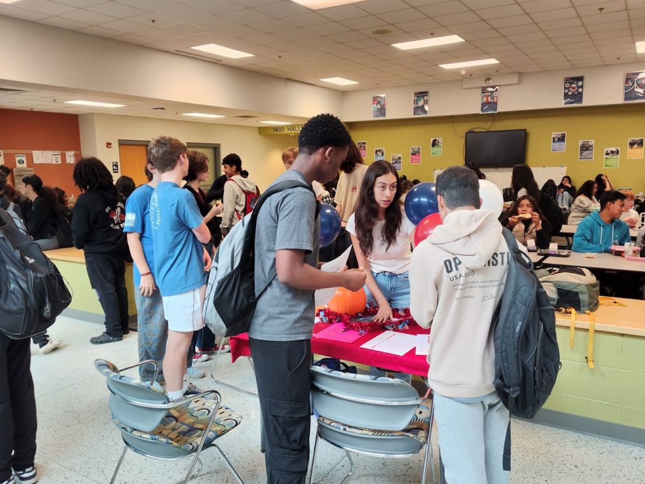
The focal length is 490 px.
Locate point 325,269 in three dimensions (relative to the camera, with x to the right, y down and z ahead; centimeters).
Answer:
(1, 11, 197)

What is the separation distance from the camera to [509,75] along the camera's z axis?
9.91 meters

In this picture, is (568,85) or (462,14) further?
(568,85)

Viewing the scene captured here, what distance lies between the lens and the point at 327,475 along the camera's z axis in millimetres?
2448

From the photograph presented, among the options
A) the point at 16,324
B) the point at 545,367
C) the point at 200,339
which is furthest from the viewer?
the point at 200,339

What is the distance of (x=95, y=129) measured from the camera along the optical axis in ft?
34.4

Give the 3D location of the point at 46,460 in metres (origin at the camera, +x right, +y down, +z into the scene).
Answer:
(-1.48, 1.17, 2.63)

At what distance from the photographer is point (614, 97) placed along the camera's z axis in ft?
30.1

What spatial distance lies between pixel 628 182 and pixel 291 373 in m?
10.5

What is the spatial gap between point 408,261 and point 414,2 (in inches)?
154

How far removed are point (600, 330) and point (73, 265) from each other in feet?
15.5

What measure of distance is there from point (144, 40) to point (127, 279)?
366 cm

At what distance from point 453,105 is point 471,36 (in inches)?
150

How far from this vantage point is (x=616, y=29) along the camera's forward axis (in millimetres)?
6645

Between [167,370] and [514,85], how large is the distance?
9465 mm

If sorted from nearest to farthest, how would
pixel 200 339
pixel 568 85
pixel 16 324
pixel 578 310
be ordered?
pixel 16 324, pixel 578 310, pixel 200 339, pixel 568 85

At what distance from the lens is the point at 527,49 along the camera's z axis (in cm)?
778

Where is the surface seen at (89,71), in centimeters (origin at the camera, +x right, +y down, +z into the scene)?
(-309, -226, 649)

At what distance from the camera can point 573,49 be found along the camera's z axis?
785 cm

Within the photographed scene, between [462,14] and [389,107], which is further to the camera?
[389,107]

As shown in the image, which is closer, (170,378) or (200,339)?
(170,378)

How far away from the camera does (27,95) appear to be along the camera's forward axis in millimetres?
8002

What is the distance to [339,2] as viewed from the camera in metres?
5.48
